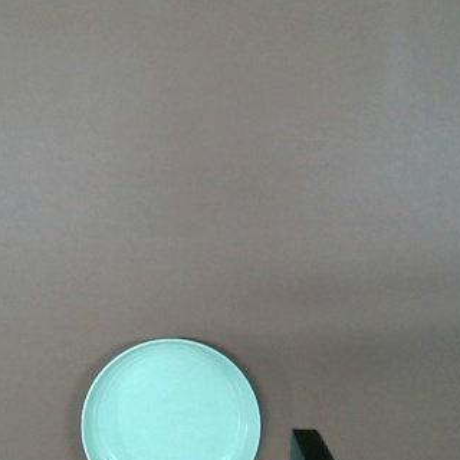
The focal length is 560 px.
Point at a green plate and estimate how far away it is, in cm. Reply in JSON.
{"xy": [171, 426], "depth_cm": 63.8}
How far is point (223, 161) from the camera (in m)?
0.633
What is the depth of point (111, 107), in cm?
62.9
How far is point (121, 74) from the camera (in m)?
0.628
